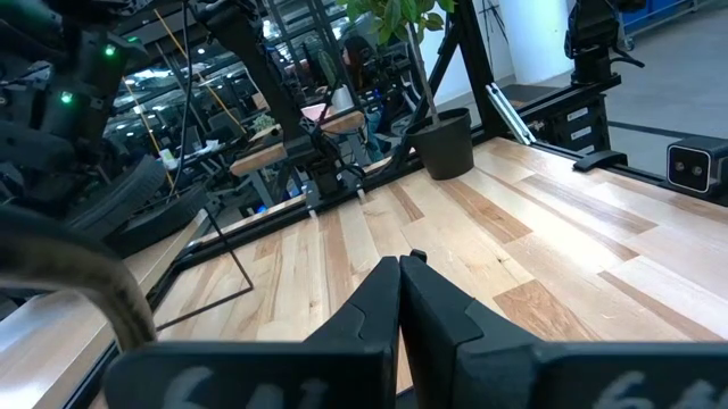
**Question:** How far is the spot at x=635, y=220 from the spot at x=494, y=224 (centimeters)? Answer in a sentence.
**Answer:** The segment joining the spot at x=635, y=220 and the spot at x=494, y=224 has a length of 14.9 centimetres.

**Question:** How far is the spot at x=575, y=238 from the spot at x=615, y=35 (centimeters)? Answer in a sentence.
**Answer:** The segment joining the spot at x=575, y=238 and the spot at x=615, y=35 has a length of 60.4 centimetres.

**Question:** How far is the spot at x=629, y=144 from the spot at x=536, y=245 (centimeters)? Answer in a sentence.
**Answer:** The segment joining the spot at x=629, y=144 and the spot at x=536, y=245 has a length of 247.4 centimetres.

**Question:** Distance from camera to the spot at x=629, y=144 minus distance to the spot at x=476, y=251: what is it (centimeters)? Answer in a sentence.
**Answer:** Along the depth axis, the spot at x=629, y=144 lies beyond the spot at x=476, y=251 by 188.8 centimetres.

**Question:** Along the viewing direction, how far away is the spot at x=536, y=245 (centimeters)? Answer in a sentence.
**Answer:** The range from the camera to the spot at x=536, y=245 is 40.2 centimetres.

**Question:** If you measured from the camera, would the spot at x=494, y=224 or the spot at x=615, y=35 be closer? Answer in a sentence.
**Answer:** The spot at x=494, y=224 and the spot at x=615, y=35 differ in depth, and the closer of them is the spot at x=494, y=224.

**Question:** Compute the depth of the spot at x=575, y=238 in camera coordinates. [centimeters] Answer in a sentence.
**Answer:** From where the picture was taken, the spot at x=575, y=238 is about 38.8 centimetres away.

